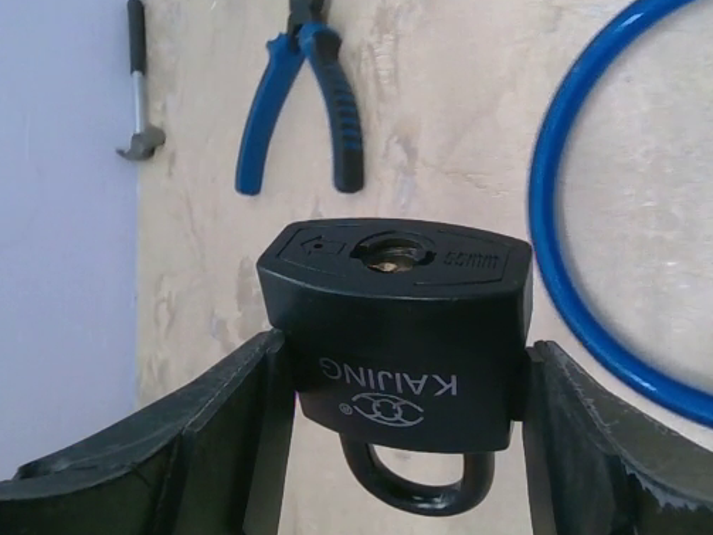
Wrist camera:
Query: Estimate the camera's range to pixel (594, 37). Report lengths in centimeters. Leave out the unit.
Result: 24.1
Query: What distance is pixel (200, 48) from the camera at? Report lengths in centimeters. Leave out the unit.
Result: 52.3
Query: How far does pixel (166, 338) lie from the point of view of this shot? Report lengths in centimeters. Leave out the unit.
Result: 53.6
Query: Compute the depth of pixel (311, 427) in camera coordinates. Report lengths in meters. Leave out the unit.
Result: 0.383
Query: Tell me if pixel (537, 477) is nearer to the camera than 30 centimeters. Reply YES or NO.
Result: YES
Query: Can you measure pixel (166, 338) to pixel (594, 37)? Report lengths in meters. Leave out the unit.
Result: 0.419
